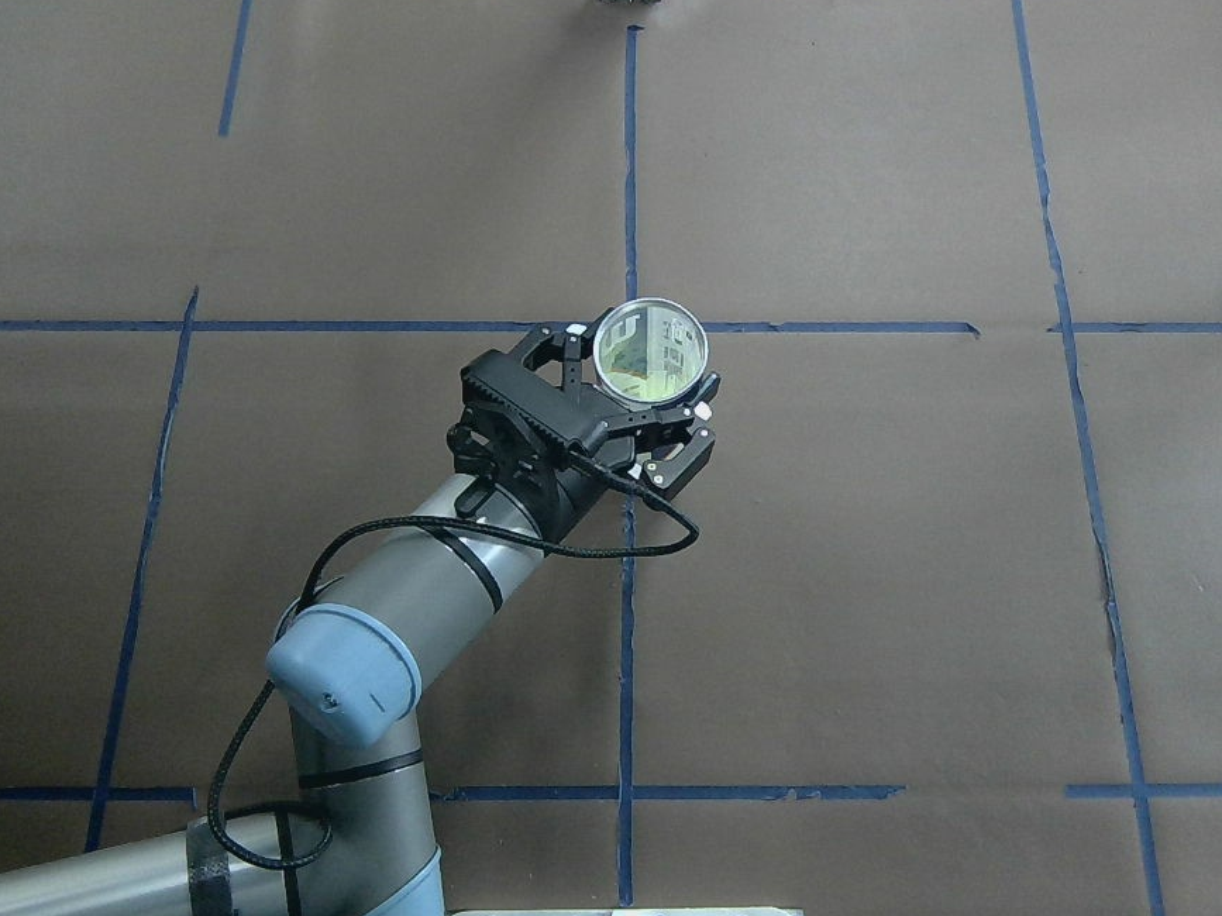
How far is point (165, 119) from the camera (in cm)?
97.4
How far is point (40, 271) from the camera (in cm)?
91.1
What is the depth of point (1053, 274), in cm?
92.2
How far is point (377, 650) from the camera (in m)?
0.51
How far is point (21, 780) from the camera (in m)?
0.75
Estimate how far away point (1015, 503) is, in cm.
84.2
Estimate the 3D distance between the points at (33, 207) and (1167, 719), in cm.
110.1
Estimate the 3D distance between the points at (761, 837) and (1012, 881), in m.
0.19
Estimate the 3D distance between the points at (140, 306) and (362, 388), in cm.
22.4
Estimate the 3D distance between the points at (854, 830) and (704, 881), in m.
0.12
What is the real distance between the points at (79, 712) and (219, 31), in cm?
68.1
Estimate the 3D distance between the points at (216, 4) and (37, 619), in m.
0.64
